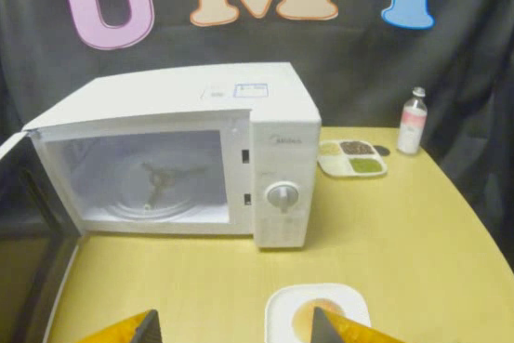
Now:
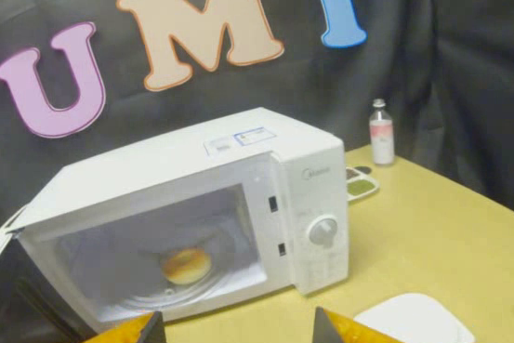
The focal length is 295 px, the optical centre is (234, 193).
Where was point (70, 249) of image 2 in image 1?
[79, 151]
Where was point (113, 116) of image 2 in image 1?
[158, 40]
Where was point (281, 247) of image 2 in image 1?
[246, 197]
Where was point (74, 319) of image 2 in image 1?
[62, 215]
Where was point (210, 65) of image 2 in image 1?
[258, 12]
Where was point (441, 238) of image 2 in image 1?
[413, 243]
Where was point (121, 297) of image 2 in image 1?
[107, 202]
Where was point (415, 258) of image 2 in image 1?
[374, 251]
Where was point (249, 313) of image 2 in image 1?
[203, 246]
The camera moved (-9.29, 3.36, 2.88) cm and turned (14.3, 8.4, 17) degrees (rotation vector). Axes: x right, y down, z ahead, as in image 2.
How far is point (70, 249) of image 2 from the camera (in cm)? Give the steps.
Match in image 1: (79, 151)
Lens distortion: too large to triangulate
Estimated depth ≈ 42.4 cm
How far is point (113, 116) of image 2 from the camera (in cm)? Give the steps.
Match in image 1: (158, 40)
Lens distortion: too large to triangulate
Estimated depth ≈ 65.7 cm
